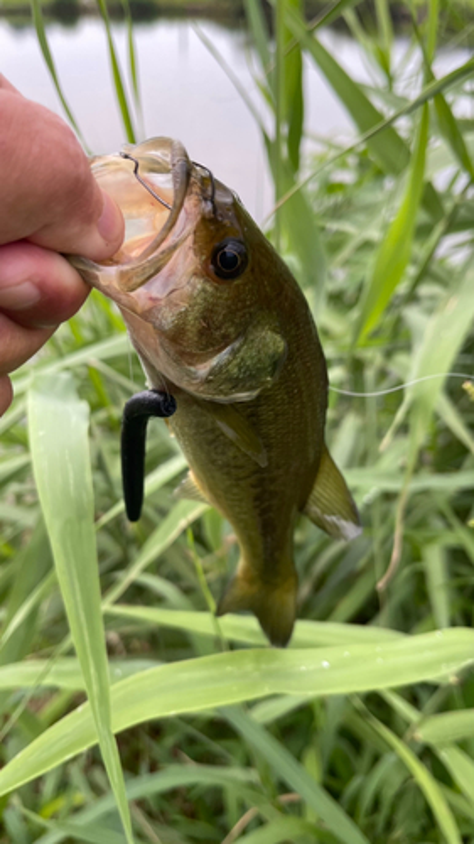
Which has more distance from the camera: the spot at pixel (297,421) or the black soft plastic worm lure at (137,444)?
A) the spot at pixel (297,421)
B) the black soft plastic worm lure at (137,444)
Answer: A) the spot at pixel (297,421)
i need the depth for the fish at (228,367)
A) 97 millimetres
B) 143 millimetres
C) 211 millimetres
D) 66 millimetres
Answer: C) 211 millimetres
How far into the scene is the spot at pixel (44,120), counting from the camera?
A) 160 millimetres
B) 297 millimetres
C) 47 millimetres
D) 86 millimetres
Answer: A) 160 millimetres
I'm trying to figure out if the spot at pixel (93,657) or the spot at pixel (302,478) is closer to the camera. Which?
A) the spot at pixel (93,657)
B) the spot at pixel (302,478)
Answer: A) the spot at pixel (93,657)
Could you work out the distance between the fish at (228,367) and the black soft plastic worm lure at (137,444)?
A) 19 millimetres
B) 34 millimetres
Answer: B) 34 millimetres
